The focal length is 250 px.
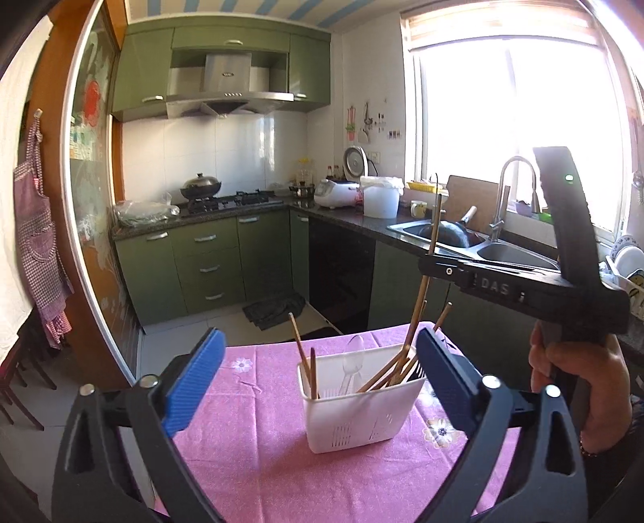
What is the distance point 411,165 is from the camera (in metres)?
1.505

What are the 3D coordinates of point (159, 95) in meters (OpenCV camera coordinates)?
(-1.095, -1.151, 1.124)

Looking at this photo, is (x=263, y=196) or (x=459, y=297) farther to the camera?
(x=263, y=196)

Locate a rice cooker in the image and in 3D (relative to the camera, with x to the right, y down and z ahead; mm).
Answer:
[336, 193], at (105, -429, 1475)

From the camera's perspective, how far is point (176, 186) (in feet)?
5.720

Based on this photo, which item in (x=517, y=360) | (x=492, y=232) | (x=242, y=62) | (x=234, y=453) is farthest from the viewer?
(x=242, y=62)

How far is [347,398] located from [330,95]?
2237 mm

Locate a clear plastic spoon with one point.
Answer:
(354,362)

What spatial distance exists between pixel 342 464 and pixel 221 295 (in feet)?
5.445

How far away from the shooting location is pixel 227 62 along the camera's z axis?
4.357 feet

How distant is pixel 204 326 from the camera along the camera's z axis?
5.482ft

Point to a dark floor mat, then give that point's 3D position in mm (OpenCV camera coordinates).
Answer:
(274, 310), at (-350, 360, 1873)

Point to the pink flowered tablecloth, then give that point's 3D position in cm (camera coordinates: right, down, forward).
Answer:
[258, 463], at (-8.8, 28.5, 26.1)

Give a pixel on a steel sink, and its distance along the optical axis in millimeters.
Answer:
(519, 256), 839 millimeters

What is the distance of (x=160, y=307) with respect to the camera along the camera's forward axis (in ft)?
4.928

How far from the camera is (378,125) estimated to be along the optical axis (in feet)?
5.133

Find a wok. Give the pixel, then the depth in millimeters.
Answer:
[201, 187], 1531 millimeters

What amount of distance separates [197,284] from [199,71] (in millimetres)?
1794

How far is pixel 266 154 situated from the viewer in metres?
2.088

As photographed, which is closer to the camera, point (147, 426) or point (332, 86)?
point (147, 426)

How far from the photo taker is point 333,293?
151.8cm

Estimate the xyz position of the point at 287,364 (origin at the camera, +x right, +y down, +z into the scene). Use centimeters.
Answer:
(-6.4, 20.0, 46.1)

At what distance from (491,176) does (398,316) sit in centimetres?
97.5
